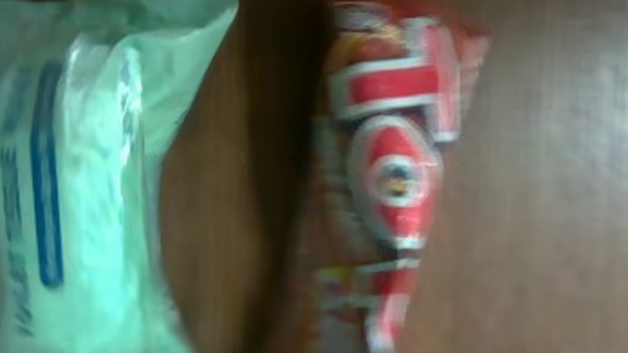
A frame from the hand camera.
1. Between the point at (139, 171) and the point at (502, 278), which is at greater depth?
point at (502, 278)
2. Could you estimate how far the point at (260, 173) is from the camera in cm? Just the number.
18.0
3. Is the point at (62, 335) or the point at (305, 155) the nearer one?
point at (62, 335)
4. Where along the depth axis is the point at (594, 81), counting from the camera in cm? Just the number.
19.2
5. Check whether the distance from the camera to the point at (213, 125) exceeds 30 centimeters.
nope
